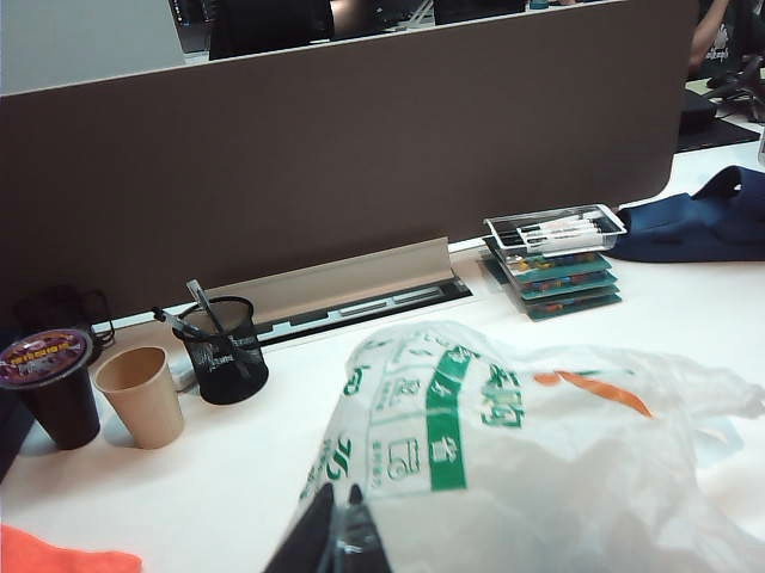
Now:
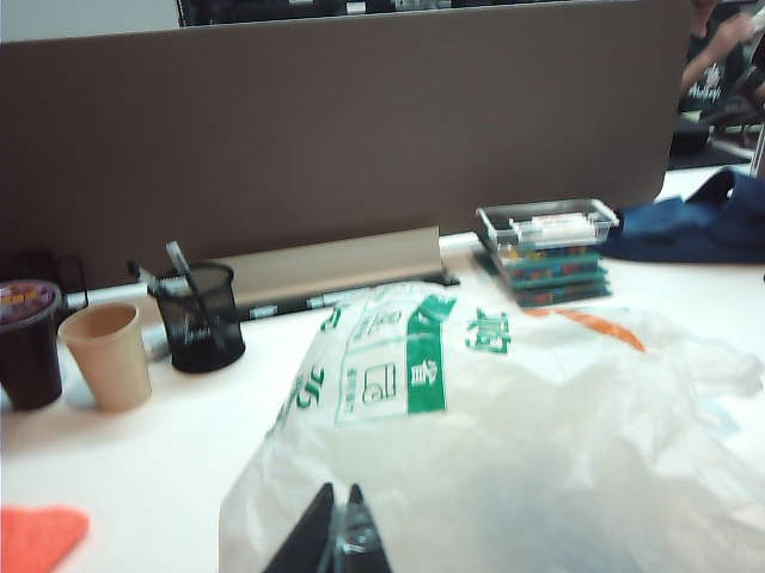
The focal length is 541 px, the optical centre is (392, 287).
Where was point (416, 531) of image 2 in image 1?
out of view
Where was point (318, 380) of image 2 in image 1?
[345, 451]
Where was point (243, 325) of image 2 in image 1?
[264, 350]
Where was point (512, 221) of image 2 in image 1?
[520, 231]
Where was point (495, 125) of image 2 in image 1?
[500, 133]
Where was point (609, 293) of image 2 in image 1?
[618, 299]
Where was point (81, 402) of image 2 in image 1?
[119, 439]
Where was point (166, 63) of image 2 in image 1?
[173, 101]
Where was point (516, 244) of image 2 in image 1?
[525, 255]
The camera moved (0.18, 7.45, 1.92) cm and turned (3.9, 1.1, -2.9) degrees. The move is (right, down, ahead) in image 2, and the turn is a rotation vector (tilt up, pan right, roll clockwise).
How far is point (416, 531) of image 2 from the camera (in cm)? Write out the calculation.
Match in image 1: out of view, so can't triangulate
Depth by eye ≈ 27.6 cm
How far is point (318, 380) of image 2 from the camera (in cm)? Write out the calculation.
Match in image 1: (345, 451)
Lens distortion: small
Without the rotation = (345, 451) rotated by (-3.9, -1.1, 2.9) degrees = (324, 490)
Parallax in y = 490 - 380 = 110 px
Pixels from centre = 490 - 287 = 203 px
Depth = (focal length · move down - pixels from centre · move ahead) / parallax = (541 · 7.45 - 203 · 1.92) / 110 = (4030.45 - 389.76) / 110 = 3640.69 / 110 = 33.1 cm
